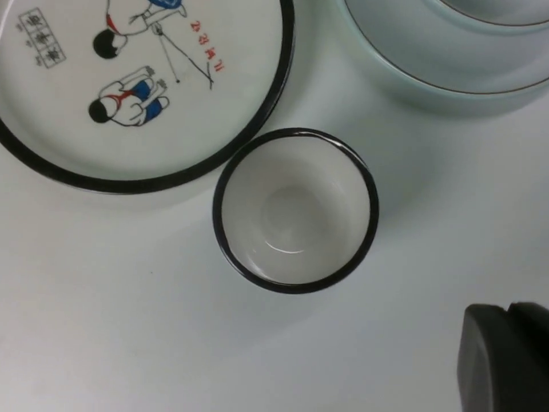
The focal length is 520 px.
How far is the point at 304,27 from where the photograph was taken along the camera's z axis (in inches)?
12.72

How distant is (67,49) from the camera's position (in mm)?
314

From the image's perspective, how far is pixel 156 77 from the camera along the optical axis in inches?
12.34

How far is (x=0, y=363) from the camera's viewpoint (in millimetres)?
303

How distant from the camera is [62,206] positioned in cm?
31.2

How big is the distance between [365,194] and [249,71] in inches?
4.73

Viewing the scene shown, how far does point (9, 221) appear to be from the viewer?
0.311 metres

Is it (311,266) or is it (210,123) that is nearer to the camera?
(311,266)

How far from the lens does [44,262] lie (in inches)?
12.16

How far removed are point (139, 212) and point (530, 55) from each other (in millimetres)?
256

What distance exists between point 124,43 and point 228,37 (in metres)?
0.061

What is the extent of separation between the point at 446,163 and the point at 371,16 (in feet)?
0.327

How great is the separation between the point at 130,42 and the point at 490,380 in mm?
287

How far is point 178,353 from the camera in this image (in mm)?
303

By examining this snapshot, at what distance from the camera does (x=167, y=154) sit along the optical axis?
0.307 meters

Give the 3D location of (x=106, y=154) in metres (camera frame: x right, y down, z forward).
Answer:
(-0.098, -0.030, 0.308)

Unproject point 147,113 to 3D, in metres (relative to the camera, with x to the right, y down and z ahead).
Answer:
(-0.075, -0.055, 0.311)

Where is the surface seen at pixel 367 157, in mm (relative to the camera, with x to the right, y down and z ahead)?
(57, -30, 315)

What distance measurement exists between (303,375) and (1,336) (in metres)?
0.174
